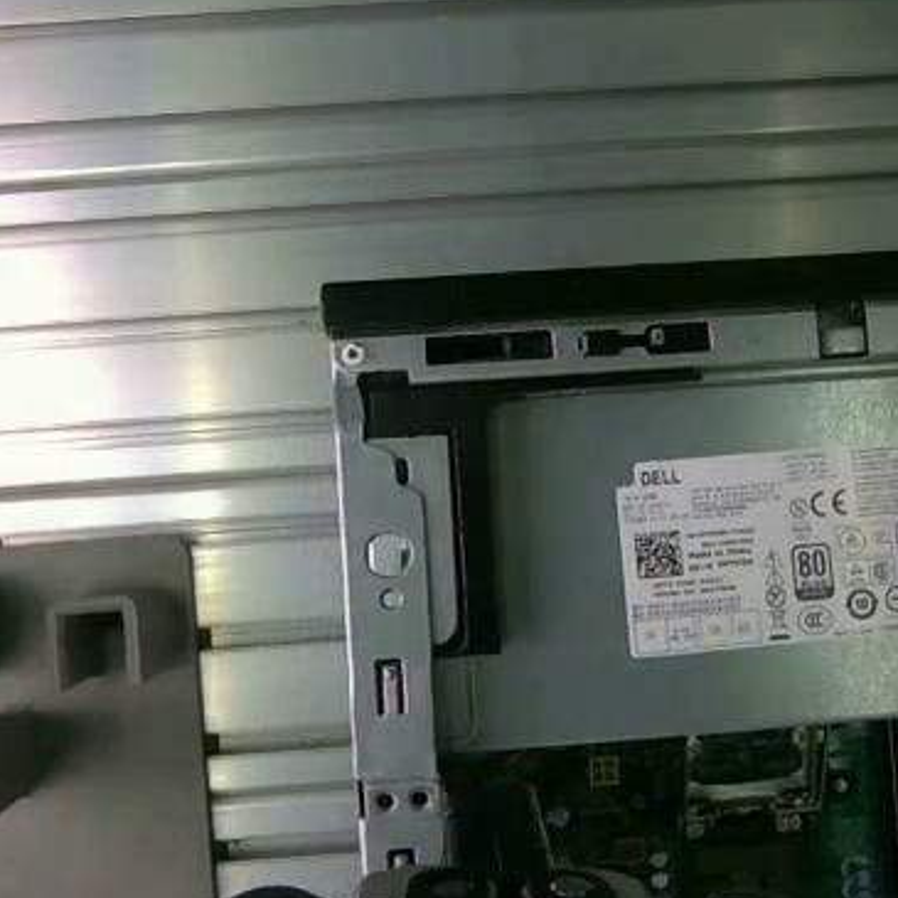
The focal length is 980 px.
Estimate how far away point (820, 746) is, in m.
0.34
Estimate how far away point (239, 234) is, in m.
0.38
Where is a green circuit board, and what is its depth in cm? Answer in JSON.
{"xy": [749, 771], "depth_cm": 34.7}
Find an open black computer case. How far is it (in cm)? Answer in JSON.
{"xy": [626, 306], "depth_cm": 20.6}
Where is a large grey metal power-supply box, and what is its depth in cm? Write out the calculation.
Position in the image: (749, 562)
Edges: (714, 381), (742, 727)
Span in pixels = sqrt((742 - 714)^2 + (727 - 381)^2) = 347 px
Real span: about 7.6 cm
Distance from the camera = focal length * real span / span in pixels = 980 * 7.6 / 347 = 21.5 cm
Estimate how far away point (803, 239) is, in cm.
38.1
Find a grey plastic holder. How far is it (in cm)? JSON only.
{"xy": [13, 761], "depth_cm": 34.1}
